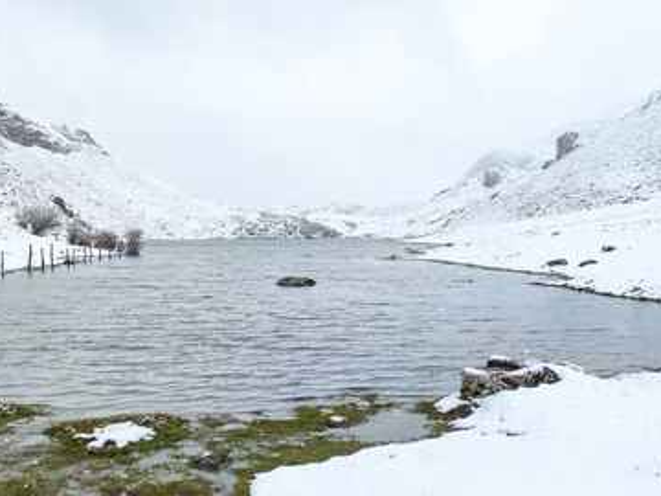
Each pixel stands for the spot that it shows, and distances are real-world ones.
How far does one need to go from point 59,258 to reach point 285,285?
1520 inches

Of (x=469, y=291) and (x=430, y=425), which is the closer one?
(x=430, y=425)

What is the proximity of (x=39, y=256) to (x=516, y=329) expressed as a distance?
5851cm

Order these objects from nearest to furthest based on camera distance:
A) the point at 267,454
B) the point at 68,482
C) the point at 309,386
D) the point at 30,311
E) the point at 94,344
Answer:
the point at 68,482 < the point at 267,454 < the point at 309,386 < the point at 94,344 < the point at 30,311

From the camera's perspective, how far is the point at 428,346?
72.4 feet

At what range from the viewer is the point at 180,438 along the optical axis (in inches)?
453

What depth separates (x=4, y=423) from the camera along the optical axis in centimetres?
1197

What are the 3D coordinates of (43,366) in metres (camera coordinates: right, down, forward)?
(-8.16, 3.37, 17.86)

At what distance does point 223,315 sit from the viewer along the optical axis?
30.0 metres

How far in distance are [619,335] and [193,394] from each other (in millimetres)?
15709

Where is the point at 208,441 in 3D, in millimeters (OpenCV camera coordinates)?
(-2189, 3461, 11463)

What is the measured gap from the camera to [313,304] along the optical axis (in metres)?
34.6

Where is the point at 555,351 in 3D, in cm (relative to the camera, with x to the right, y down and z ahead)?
(709, 329, 2125)

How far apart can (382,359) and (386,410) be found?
5.88 metres

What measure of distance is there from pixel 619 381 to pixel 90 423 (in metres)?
11.7

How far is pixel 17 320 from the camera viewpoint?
88.2ft

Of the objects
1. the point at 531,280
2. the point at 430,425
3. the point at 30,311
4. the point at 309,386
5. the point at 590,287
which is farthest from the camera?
the point at 531,280

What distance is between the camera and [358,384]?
648 inches

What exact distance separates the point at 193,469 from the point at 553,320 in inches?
825

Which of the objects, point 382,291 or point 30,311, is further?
point 382,291

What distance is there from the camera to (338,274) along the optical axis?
57.4 m

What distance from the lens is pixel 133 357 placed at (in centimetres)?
1953
